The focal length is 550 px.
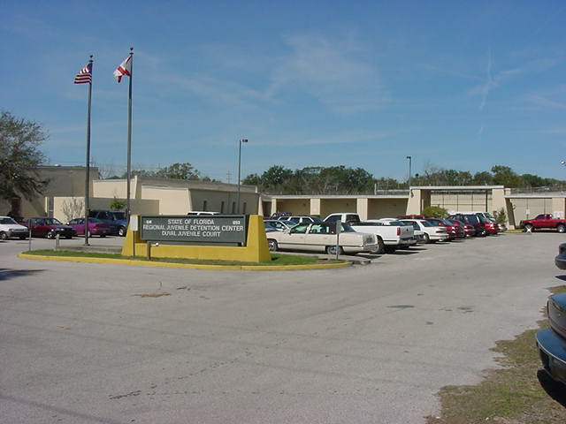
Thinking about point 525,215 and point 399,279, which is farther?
point 525,215

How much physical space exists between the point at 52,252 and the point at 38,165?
34275mm

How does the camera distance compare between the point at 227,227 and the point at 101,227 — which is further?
the point at 101,227

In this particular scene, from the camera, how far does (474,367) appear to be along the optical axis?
22.4 feet

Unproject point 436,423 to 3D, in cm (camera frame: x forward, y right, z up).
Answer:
(497, 138, -190)

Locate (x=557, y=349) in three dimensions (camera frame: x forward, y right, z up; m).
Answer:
(5.09, 2.53, -1.27)

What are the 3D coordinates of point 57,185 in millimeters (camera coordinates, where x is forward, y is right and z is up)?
(57094, -23241, 2694)

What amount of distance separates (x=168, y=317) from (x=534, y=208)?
205 feet

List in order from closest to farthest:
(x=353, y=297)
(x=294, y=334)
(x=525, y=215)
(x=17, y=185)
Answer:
(x=294, y=334) → (x=353, y=297) → (x=17, y=185) → (x=525, y=215)

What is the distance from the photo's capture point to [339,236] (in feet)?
73.4

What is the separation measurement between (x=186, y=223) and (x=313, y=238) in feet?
19.3

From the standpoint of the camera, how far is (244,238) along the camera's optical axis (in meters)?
19.6

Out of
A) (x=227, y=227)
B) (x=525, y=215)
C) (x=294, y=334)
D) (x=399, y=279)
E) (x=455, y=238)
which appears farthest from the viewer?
(x=525, y=215)

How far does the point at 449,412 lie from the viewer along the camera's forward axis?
17.2ft

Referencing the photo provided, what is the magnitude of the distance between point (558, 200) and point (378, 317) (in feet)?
178

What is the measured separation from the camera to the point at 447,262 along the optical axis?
854 inches

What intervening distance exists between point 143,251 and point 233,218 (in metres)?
4.12

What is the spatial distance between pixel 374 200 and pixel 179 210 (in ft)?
78.8

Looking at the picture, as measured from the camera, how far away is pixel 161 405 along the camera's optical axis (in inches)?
216

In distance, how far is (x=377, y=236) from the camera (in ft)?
85.0

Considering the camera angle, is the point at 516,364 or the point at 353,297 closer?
the point at 516,364

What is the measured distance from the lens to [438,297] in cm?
1244

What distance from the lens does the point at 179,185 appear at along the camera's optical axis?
61188mm
